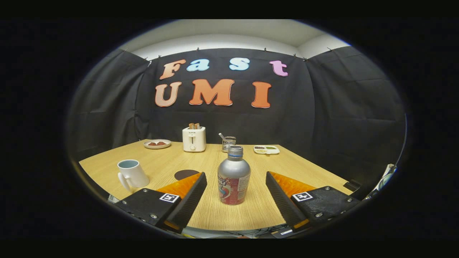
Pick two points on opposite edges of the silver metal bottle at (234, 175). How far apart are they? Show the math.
Actual size: about 6.3 cm
Edge pixels: (217, 175), (250, 175)
Apparent size = 250 - 217 = 33 px
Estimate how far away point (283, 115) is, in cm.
87.2
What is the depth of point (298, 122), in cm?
86.3
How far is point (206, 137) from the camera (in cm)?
92.2
